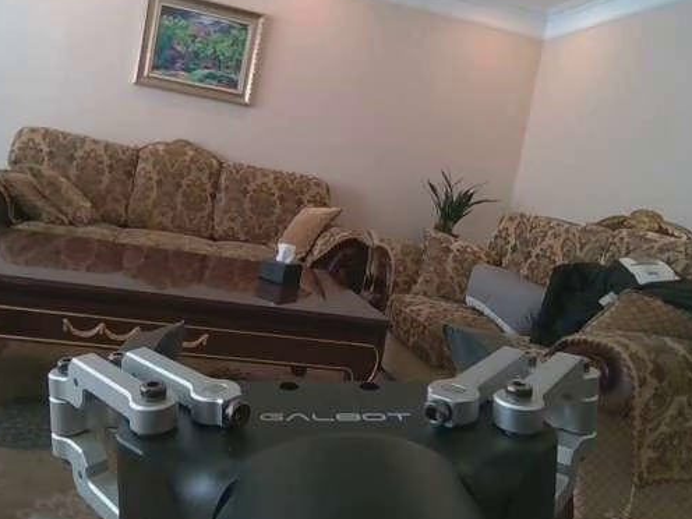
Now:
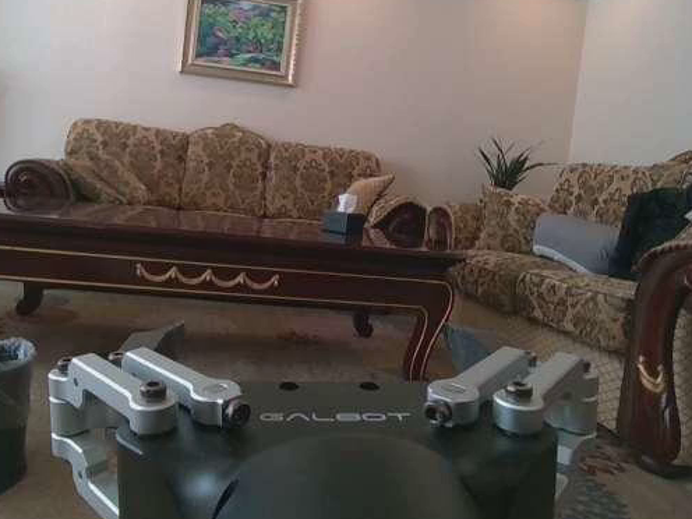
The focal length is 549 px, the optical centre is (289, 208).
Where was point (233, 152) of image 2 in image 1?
[184, 171]
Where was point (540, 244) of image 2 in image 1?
[472, 297]
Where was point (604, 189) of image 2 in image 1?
[538, 243]
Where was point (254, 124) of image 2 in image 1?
[207, 142]
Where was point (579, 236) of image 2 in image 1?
[509, 293]
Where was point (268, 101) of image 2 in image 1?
[223, 119]
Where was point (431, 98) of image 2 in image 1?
[386, 126]
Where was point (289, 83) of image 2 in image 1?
[245, 102]
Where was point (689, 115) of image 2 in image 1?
[625, 169]
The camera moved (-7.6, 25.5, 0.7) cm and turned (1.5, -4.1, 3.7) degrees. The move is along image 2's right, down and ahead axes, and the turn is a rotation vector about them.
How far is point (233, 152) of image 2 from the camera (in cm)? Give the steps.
Match in image 1: (184, 171)
Lens distortion: small
Without the rotation = (184, 171) rotated by (-1.5, 4.1, -3.7) degrees = (223, 191)
Shift in y = 191 - 152 = 39 px
Pixels from centre = 191 - 208 = -17 px
Depth = (focal length × move down - pixels from centre × move ahead) / shift = (549 × 25.5 - (-17) × 0.7) / 39 = (13999.5 - (-11.9)) / 39 = 14011.4 / 39 = 359.3 cm
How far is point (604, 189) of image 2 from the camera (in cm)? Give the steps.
Match in image 1: (538, 243)
Lens distortion: small
Without the rotation = (538, 243) rotated by (-1.5, 4.1, -3.7) degrees = (590, 241)
Shift in y = 241 - 189 = 52 px
Pixels from centre = 241 - 208 = 33 px
Depth = (focal length × move down - pixels from centre × move ahead) / shift = (549 × 25.5 - 33 × 0.7) / 52 = (13999.5 - 23.1) / 52 = 13976.4 / 52 = 268.8 cm
